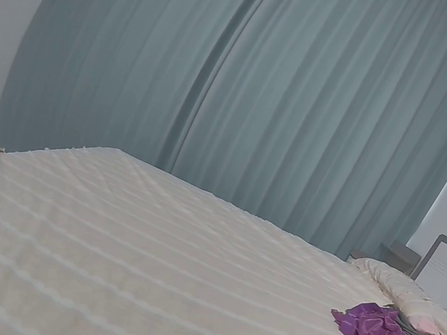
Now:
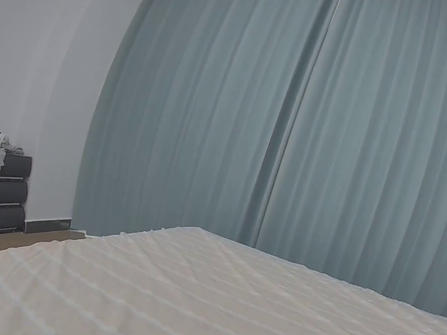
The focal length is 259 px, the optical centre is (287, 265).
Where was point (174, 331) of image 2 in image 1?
[89, 223]
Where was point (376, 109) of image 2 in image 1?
[306, 61]
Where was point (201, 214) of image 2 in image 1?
[122, 137]
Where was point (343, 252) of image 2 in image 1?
[252, 187]
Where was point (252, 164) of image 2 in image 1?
[178, 93]
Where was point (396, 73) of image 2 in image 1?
[334, 32]
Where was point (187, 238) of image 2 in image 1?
[105, 158]
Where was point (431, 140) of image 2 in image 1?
[350, 100]
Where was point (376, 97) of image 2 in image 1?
[309, 50]
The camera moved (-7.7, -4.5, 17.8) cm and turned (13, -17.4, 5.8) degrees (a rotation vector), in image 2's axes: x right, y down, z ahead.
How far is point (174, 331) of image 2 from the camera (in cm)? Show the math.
In image 1: (89, 223)
Lens distortion: too large to triangulate
Depth ≈ 41.1 cm
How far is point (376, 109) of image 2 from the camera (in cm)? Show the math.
In image 1: (306, 61)
Lens distortion: too large to triangulate
Depth ≈ 128.4 cm
